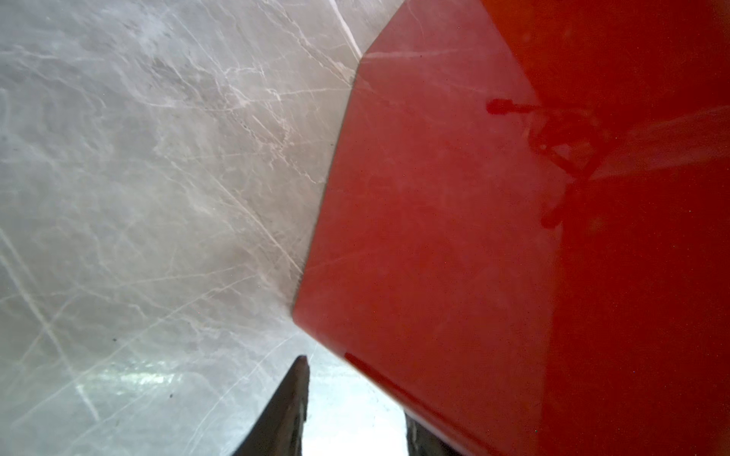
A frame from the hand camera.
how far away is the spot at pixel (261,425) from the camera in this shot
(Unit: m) 0.064
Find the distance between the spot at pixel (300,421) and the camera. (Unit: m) 0.083
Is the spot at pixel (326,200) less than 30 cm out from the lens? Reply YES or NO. YES
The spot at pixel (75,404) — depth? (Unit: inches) 4.2
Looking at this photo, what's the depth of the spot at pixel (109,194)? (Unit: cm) 11.8
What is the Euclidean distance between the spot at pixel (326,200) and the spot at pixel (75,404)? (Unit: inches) 5.4
